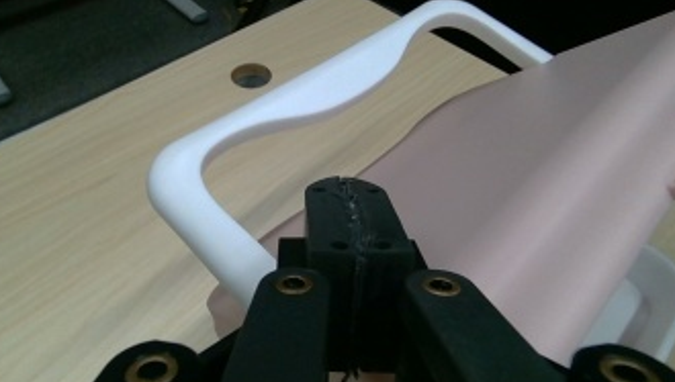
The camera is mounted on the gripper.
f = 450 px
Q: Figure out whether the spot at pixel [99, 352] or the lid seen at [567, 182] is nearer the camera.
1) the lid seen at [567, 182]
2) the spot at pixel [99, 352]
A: 1
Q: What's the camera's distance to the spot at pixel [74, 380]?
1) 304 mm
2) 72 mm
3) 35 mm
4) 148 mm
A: 1
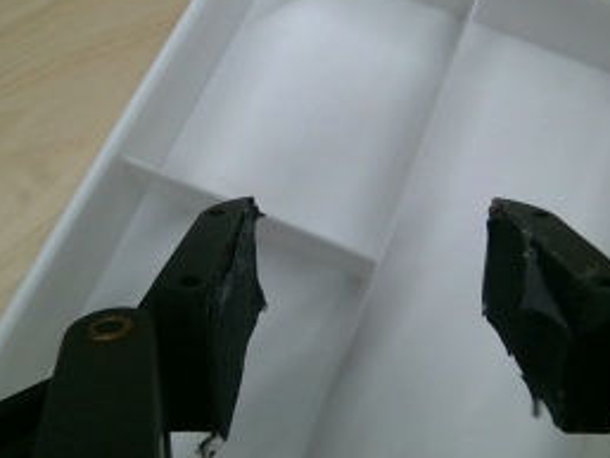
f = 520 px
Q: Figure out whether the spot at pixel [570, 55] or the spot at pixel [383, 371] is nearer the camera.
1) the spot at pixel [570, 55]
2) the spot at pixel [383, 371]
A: 2
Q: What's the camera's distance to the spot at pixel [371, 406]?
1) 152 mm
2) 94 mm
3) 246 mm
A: 1
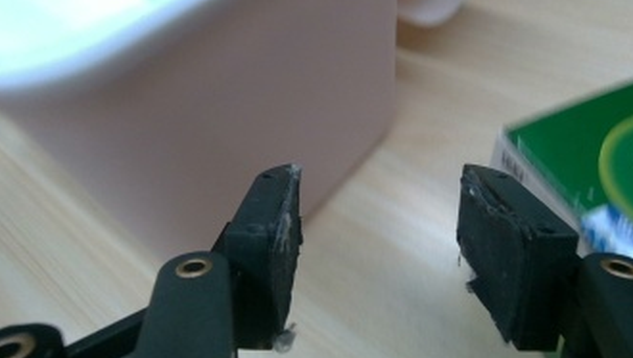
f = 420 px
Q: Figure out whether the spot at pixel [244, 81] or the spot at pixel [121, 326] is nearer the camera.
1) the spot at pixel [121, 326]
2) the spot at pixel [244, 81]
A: 1
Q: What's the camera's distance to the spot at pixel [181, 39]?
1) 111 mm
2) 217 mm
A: 1
